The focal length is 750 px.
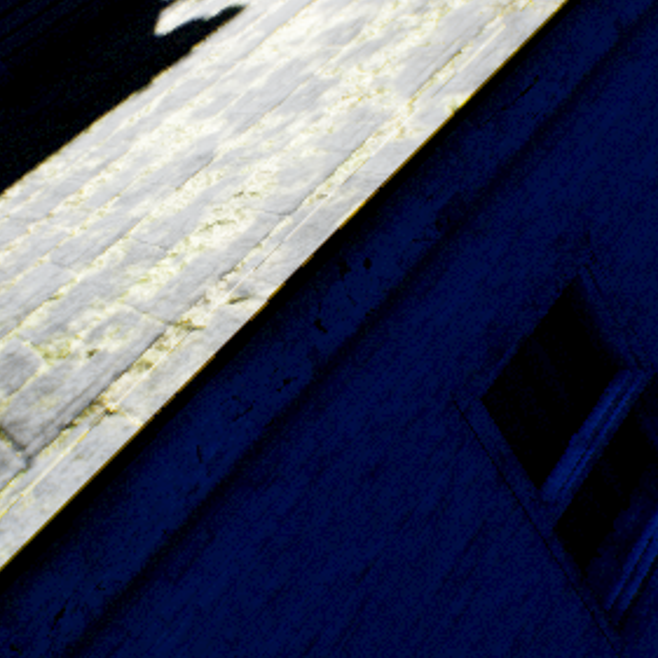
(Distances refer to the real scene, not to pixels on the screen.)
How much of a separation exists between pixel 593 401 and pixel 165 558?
8.17 ft

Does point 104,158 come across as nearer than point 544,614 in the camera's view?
No

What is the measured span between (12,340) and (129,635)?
1.10 metres

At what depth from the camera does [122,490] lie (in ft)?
6.96

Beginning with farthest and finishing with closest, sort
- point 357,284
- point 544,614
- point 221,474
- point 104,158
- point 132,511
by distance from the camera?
point 104,158 → point 544,614 → point 357,284 → point 221,474 → point 132,511

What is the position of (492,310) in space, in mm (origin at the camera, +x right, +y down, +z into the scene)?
(616, -92, 3065)

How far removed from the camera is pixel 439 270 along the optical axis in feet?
9.43

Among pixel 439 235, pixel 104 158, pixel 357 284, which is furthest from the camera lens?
pixel 104 158

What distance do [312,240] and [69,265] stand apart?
1.16 metres

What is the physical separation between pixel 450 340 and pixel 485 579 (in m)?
0.93

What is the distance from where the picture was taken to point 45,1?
650cm

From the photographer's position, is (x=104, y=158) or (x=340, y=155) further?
(x=104, y=158)

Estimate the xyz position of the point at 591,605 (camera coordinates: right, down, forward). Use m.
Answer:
(1.05, 1.12, 3.53)

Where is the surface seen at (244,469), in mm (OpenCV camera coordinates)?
(-279, 431, 2432)

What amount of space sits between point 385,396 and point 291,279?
67 centimetres

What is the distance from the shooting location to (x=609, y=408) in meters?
3.62

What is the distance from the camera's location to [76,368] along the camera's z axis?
93.0 inches

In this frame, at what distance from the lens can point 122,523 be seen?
2.13m

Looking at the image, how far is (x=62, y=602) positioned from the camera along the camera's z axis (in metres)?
2.05

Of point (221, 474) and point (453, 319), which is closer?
point (221, 474)

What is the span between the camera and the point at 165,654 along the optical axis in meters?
2.32

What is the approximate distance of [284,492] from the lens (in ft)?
8.31

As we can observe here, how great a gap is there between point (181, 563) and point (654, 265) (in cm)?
256
